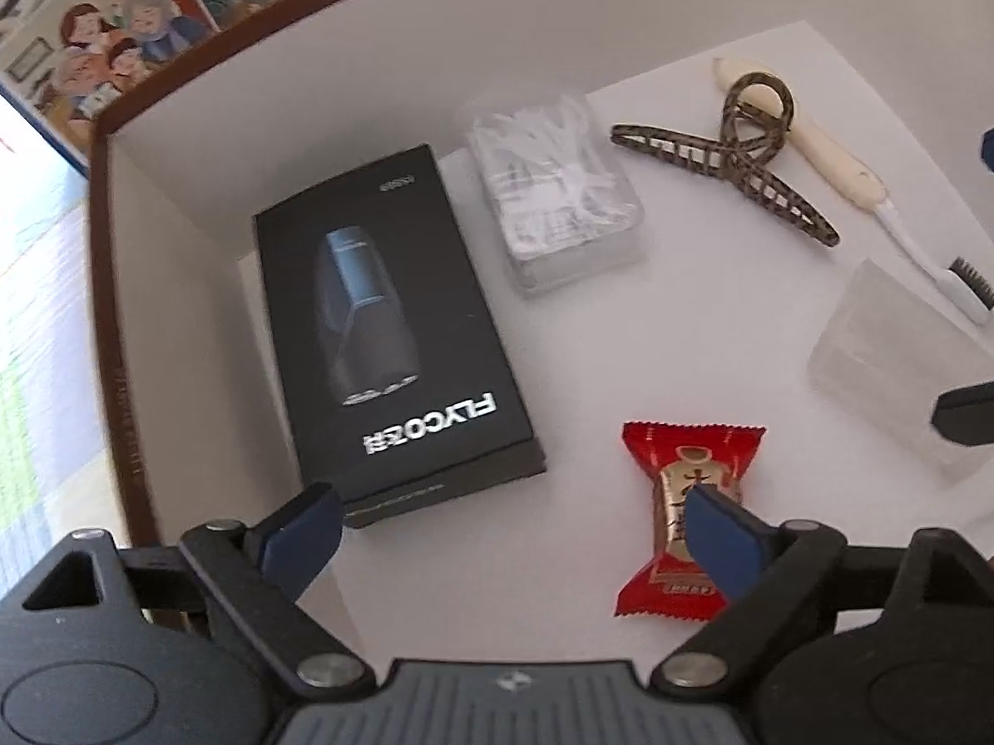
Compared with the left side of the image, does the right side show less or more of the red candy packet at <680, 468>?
more
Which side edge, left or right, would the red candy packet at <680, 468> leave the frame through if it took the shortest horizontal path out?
right
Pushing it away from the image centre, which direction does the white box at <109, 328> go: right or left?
left
